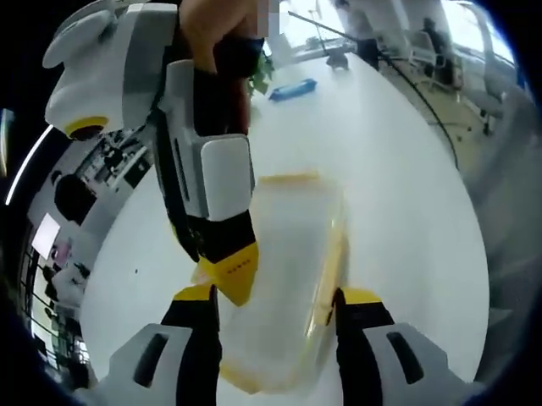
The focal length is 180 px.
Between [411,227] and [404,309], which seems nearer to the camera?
[404,309]

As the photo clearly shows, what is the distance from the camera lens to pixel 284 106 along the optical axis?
0.517 meters

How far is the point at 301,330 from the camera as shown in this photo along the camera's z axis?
5.56 inches

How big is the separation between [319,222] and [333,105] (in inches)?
13.90

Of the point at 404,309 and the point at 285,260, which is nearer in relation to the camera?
the point at 404,309

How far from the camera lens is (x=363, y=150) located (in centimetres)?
25.6

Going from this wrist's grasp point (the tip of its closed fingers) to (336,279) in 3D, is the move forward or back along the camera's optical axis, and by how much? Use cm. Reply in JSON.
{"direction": "forward", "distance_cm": 3.6}

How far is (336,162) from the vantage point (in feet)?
0.868

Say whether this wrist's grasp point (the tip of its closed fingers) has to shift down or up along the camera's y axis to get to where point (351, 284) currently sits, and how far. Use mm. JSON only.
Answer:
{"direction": "down", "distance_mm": 28}

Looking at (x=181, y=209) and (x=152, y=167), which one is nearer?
(x=181, y=209)

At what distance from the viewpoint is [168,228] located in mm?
347

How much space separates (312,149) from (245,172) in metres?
0.272

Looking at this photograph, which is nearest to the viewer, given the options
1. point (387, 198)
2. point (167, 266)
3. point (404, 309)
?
point (404, 309)

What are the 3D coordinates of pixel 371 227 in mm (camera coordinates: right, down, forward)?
(106, 26, 179)

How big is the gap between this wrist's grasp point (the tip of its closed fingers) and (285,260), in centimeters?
7.7

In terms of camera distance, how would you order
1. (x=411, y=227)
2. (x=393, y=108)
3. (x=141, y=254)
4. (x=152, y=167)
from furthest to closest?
(x=152, y=167), (x=141, y=254), (x=393, y=108), (x=411, y=227)

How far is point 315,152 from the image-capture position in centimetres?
30.1

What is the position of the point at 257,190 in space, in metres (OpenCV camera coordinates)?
(-0.030, -0.022, 0.298)

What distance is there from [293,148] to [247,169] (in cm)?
29.0

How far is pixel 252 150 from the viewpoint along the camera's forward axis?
39.8 cm

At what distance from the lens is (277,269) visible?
196 mm

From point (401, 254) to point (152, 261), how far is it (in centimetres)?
42.1

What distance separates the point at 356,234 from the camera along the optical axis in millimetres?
183

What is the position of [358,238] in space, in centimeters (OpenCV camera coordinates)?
(9.0, 3.7, 17.9)

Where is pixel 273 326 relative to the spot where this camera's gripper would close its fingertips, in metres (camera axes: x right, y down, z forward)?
(0.000, 0.076, 0.029)

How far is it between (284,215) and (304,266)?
80 millimetres

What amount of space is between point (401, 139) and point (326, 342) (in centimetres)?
31.1
